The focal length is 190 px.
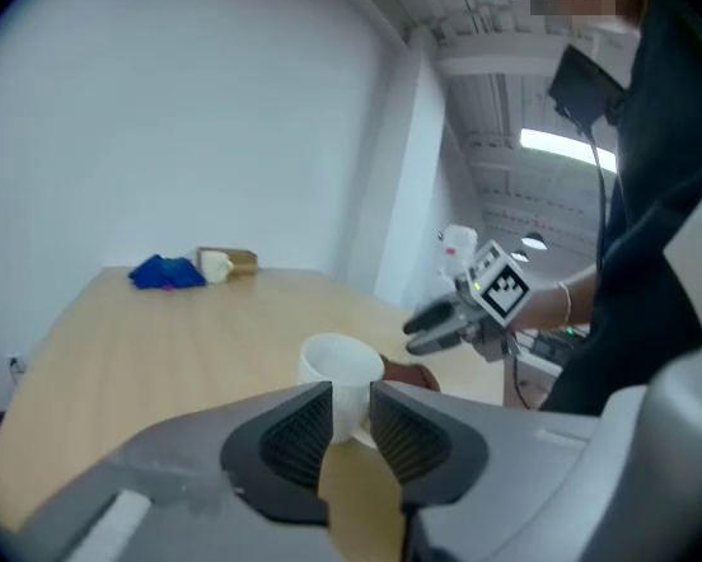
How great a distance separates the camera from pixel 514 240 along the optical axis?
3761 mm

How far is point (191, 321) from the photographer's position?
0.323m

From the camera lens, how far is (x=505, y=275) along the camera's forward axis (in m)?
0.200

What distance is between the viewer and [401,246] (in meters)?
1.336

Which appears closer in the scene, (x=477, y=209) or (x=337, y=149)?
(x=337, y=149)

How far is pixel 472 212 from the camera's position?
357.2 centimetres

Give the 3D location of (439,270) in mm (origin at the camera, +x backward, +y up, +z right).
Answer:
(-1645, 97, 794)

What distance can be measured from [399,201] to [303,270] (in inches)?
29.22

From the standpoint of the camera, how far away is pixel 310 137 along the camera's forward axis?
2.741 feet

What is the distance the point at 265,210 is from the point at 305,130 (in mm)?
461

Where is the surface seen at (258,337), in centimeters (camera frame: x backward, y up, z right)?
(-34.8, -11.3, -18.2)

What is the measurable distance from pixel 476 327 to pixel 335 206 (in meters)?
1.043

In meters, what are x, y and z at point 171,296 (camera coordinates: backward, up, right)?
(-0.381, -0.041, -0.463)

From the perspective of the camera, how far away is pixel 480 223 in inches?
168.71

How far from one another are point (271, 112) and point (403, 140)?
80.1cm

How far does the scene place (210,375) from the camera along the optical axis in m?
0.219

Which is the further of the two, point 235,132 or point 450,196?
point 450,196

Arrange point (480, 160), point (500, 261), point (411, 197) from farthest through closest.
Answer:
point (480, 160)
point (411, 197)
point (500, 261)

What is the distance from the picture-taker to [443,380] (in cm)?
34.4

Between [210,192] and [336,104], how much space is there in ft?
2.716

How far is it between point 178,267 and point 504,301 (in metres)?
0.745

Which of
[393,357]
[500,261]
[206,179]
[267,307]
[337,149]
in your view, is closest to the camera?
[500,261]

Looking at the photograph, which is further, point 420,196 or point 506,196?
point 506,196
